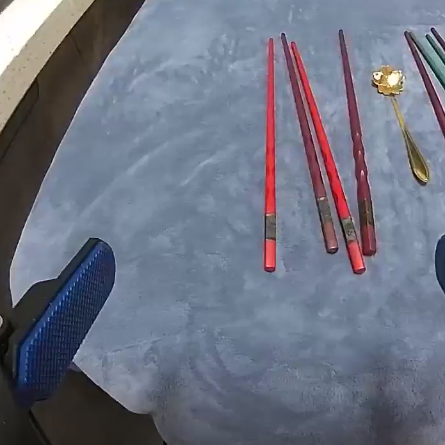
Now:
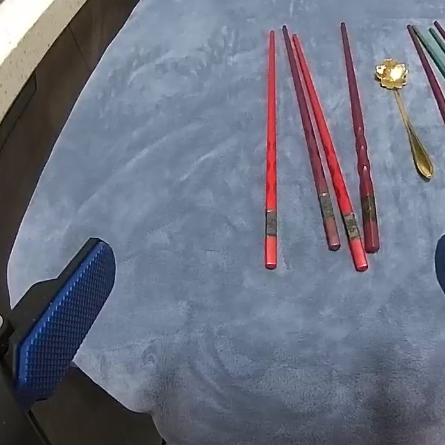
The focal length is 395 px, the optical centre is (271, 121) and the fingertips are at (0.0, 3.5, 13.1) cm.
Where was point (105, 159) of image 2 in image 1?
[107, 164]
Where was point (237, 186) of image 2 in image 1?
[237, 190]
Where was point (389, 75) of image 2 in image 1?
[386, 81]
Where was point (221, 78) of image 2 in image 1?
[221, 85]
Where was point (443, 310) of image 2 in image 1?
[441, 312]
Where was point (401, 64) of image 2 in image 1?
[398, 71]
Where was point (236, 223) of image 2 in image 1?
[237, 227]
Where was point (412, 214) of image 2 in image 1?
[409, 218]
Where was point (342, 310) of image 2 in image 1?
[341, 312]
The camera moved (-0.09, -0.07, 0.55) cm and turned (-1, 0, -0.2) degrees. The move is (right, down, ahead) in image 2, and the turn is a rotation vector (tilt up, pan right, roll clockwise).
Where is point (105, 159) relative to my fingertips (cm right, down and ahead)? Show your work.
Same point in image 1: (107, 164)
Lens distortion: too large to triangulate
Depth by eye ≈ 31.0 cm
Right of the camera ≈ -14.0 cm
Down from the camera ≈ 3.1 cm
Offset = (right, down, depth) − fingertips = (-14.0, 3.1, 31.0) − (0.0, 3.5, 13.1) = (-14.0, -0.4, 17.9) cm
Between the fingers? no
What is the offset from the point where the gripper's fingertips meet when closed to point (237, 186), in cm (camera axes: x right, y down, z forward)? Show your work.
Same point in image 1: (237, 190)
Lens distortion: small
Without the rotation = (237, 190) rotated by (1, 0, 0.2) degrees = (237, 183)
Disparity in y = 183 − 186 = -3 px, too small to triangulate
Depth by eye ≈ 28.0 cm
Right of the camera = (x − centre x) × depth ÷ focal length = (237 − 271) × 28.0 ÷ 395 = -2.4 cm
Down from the camera = (y − centre y) × depth ÷ focal length = (186 − 121) × 28.0 ÷ 395 = 4.6 cm
Offset = (right, down, depth) − fingertips = (-2.4, 4.6, 28.0) − (0.0, 3.5, 13.1) = (-2.4, 1.1, 14.9) cm
Between the fingers? no
